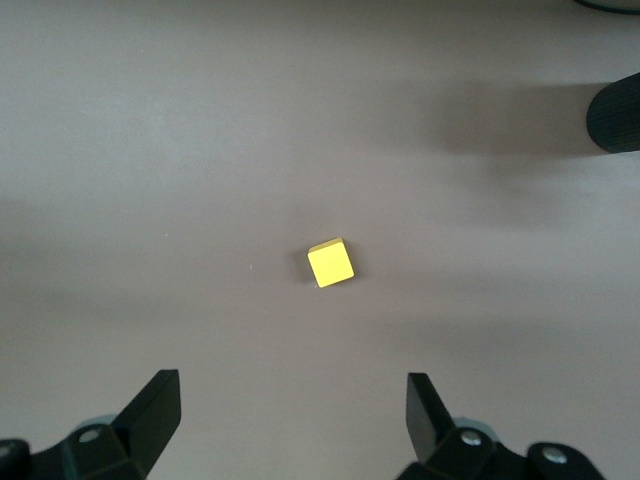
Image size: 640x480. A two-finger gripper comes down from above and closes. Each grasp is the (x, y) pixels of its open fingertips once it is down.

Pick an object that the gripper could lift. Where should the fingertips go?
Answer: [[307, 268], [354, 252]]

